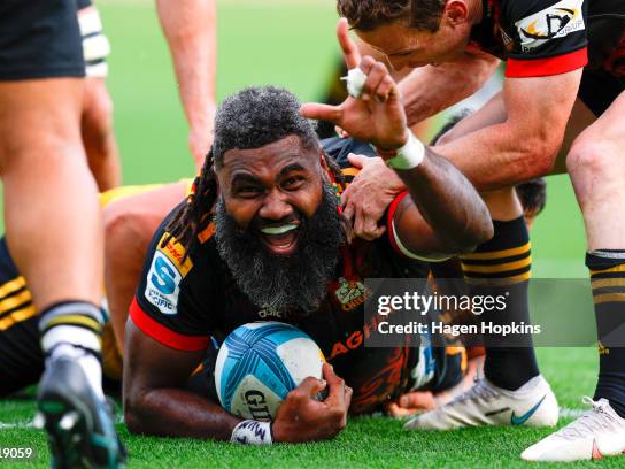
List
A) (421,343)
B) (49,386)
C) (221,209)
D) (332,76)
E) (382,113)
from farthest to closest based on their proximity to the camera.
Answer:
(332,76) → (421,343) → (221,209) → (382,113) → (49,386)

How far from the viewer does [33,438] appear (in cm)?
889

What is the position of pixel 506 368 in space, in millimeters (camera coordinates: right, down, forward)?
(764, 528, 9824)

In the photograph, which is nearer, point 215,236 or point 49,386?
point 49,386

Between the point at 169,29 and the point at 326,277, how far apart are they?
10.4 feet

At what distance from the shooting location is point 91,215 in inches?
253

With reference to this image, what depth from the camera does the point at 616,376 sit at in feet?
25.9

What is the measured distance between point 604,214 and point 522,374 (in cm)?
200

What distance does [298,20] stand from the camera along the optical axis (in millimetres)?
55312

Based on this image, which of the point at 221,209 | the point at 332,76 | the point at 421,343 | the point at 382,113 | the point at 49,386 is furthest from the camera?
the point at 332,76

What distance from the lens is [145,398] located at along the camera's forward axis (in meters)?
8.86

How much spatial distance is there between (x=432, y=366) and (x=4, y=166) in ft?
13.9

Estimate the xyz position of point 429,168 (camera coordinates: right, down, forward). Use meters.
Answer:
(0.35, -0.20, 7.54)

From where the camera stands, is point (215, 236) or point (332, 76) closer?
point (215, 236)

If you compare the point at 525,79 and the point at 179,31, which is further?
the point at 179,31

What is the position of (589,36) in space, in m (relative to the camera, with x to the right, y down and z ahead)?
(0.98, -0.70, 8.79)

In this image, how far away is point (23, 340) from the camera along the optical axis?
37.6 feet

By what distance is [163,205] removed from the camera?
1078 centimetres

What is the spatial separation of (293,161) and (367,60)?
51.4 inches

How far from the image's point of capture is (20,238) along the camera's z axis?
20.9 feet

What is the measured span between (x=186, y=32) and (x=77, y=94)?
4.77 metres

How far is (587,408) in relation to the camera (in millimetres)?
10513

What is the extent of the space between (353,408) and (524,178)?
163cm
